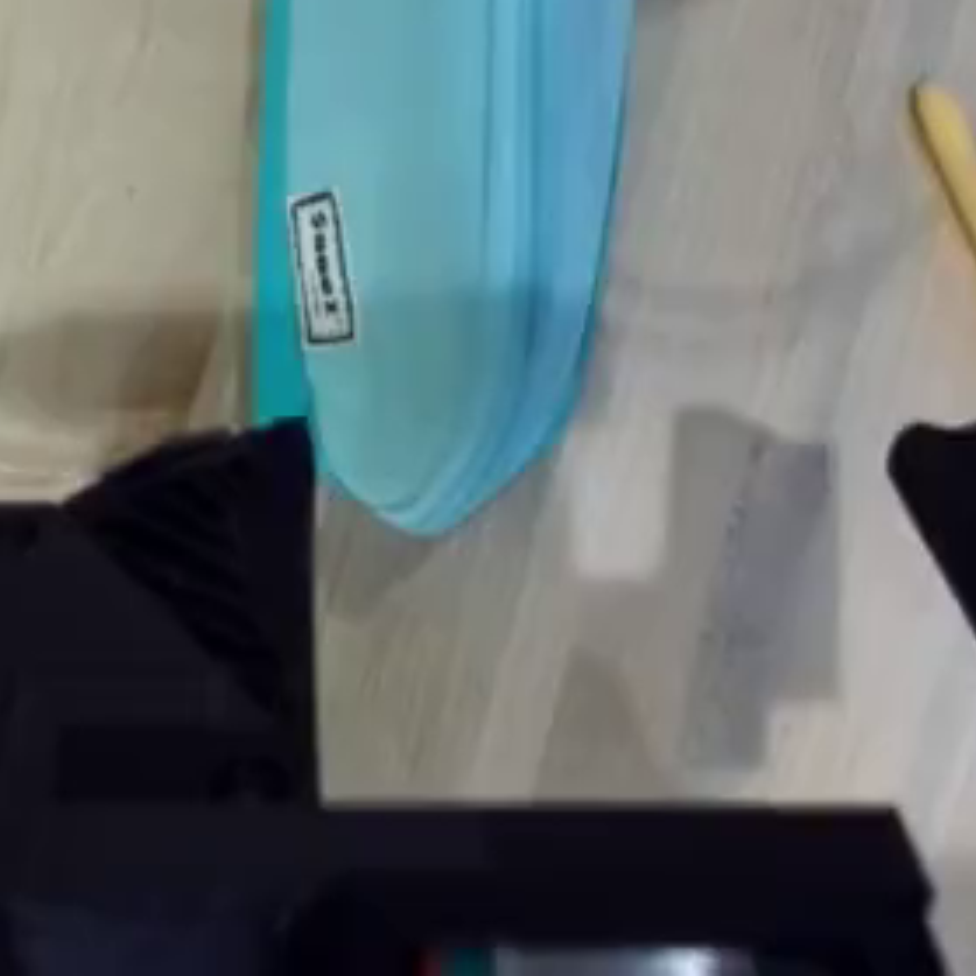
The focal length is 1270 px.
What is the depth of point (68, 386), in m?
0.317
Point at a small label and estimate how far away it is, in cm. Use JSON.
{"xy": [316, 222], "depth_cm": 28.1}
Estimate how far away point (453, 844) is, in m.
0.104
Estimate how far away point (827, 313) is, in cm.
32.4
